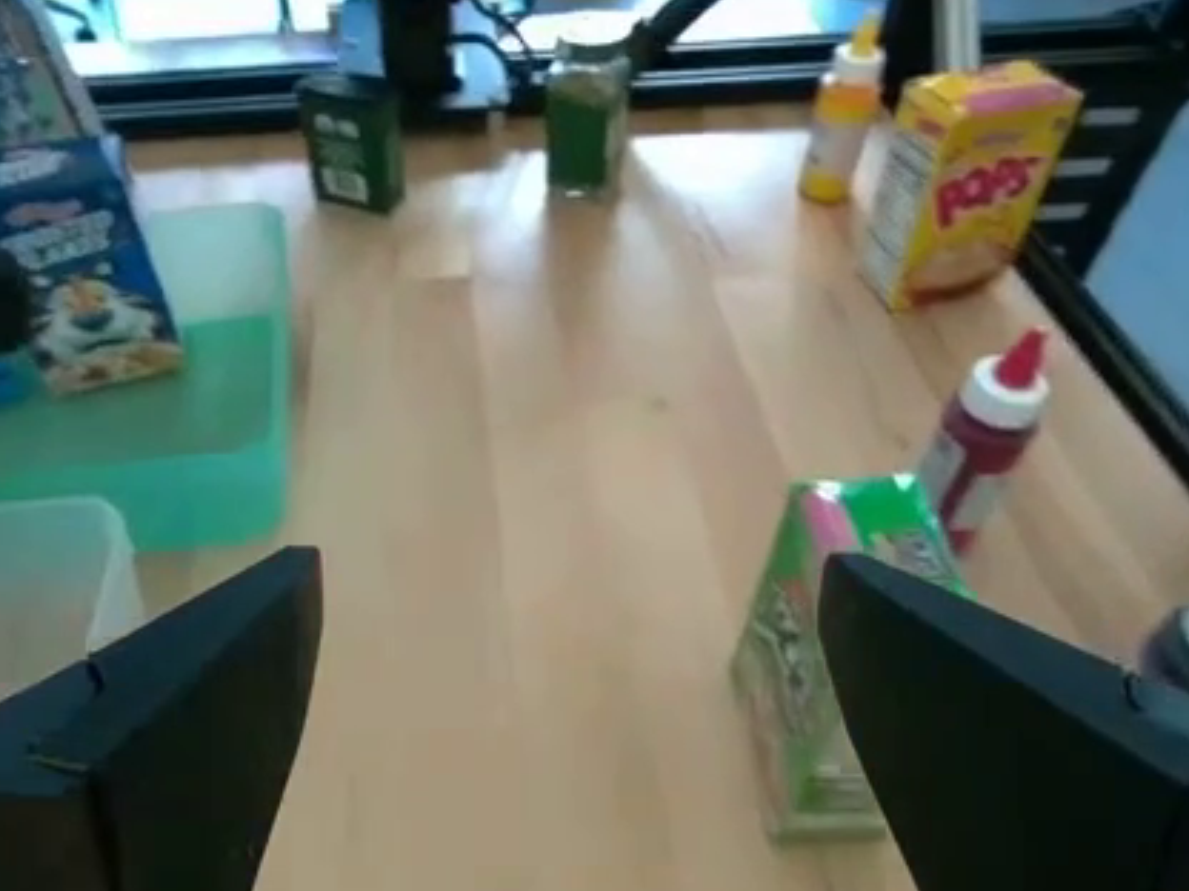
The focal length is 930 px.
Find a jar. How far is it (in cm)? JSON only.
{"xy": [593, 67], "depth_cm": 56.1}
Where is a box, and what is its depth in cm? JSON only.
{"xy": [978, 121], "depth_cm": 45.2}
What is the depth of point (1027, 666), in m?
0.074
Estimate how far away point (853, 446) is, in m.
0.460
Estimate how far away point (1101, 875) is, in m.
0.064
